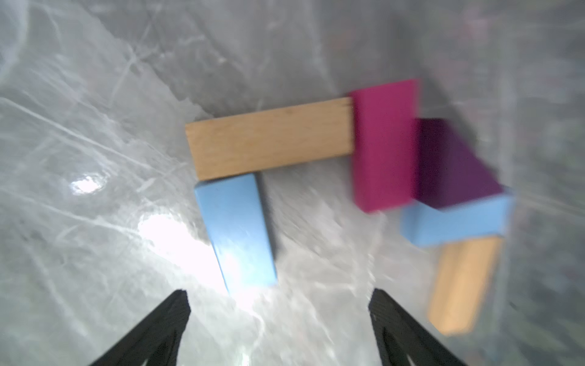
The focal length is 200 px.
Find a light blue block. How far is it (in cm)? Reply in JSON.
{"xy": [235, 235], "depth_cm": 10.6}
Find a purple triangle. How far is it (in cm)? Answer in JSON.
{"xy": [453, 164], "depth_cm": 9.8}
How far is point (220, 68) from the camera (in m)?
0.097
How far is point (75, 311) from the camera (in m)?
0.119
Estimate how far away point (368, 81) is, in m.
0.109
